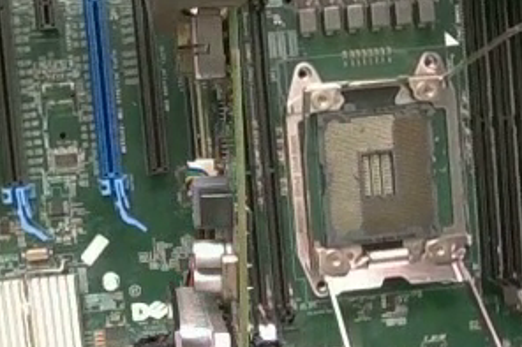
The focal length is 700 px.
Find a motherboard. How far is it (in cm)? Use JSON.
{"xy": [46, 140], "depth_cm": 29.9}
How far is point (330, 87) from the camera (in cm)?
30.0
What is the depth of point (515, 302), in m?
0.30
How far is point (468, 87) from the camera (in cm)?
30.5
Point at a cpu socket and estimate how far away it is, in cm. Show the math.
Pixel: (374, 155)
Edge pixels: (368, 81), (385, 281)
Size in the image = sqrt((385 - 368)**2 + (281 - 81)**2) = 201 px
Physical size ~ 8.6 cm
Depth = focal length * physical size / size in the image = 700 * 8.6 / 201 = 30.0 cm
